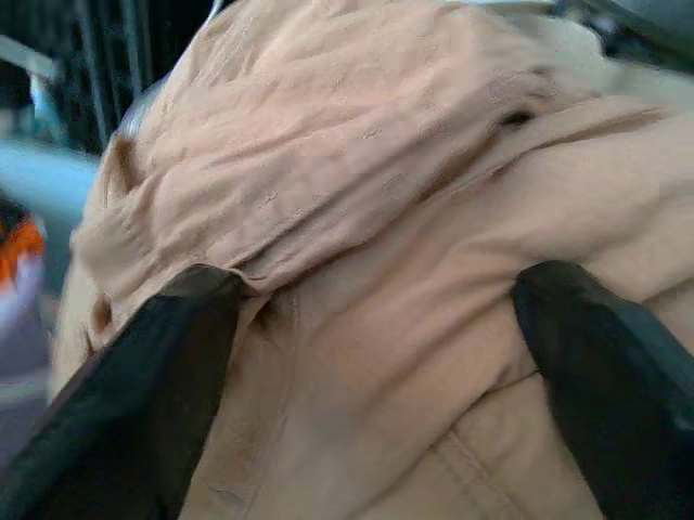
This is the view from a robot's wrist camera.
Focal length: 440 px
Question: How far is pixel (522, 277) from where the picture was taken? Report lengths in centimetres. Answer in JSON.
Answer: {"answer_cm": 9.4}

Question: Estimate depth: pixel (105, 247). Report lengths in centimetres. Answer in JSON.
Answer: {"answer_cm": 12.0}

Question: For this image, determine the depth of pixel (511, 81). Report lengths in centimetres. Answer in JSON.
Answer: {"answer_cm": 9.7}

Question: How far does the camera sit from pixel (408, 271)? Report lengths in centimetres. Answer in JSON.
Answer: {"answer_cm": 9.8}

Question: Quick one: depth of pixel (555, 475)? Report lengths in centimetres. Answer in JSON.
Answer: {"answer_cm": 8.4}

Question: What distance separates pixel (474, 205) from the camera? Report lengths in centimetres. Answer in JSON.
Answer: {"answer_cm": 10.1}

